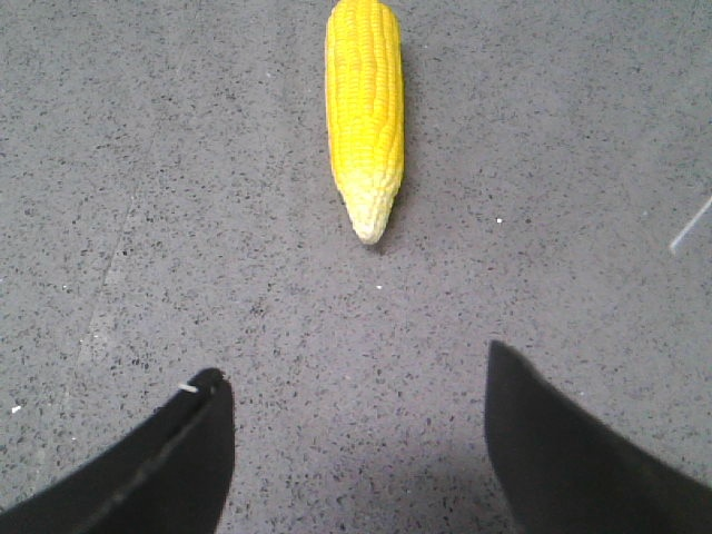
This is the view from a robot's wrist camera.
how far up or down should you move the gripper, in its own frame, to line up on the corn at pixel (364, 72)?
0.057 m up
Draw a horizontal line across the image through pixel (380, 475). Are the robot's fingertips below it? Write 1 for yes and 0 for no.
0
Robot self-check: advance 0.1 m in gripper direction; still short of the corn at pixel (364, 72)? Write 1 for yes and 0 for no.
1
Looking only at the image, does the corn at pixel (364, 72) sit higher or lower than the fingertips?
higher
